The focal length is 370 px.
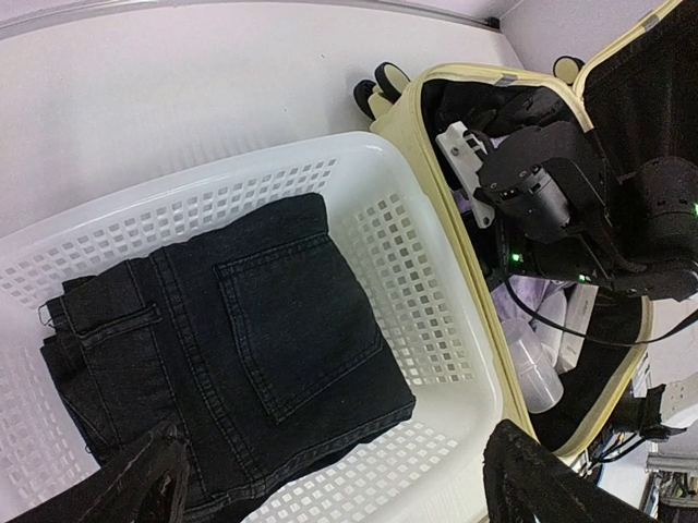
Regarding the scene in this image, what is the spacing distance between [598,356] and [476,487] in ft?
0.787

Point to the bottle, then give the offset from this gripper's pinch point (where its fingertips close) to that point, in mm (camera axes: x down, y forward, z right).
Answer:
(533,375), offset (65, 227, 192)

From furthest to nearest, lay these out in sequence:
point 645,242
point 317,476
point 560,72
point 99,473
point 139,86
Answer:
point 560,72, point 139,86, point 317,476, point 645,242, point 99,473

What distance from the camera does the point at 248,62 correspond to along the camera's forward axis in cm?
35.8

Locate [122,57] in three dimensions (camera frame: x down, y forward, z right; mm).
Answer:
(-203, 299, -221)

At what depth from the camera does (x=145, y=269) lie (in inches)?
8.79

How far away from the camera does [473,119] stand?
1.482 feet

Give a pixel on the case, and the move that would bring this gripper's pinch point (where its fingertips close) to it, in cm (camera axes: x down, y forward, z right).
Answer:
(456, 245), offset (-6.0, 18.2, 9.0)

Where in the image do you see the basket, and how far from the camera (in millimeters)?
(424,282), 283 millimeters

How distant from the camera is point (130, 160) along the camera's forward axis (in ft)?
0.942

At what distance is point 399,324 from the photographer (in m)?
0.312

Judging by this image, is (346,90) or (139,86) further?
(346,90)

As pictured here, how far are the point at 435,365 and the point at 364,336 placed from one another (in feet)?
0.218

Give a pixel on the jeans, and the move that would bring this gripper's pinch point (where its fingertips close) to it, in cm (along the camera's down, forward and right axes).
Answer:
(239,328), offset (-0.3, 15.3, -6.8)

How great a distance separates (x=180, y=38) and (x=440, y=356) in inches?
16.04

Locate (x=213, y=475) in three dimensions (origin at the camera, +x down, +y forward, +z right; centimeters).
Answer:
(14.9, 21.3, -8.6)

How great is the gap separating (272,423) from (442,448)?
13.2 centimetres

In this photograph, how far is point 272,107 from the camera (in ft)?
1.175

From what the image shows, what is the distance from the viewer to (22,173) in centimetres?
24.0

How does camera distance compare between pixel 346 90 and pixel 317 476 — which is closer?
pixel 317 476

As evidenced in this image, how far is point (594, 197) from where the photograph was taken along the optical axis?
17.5cm
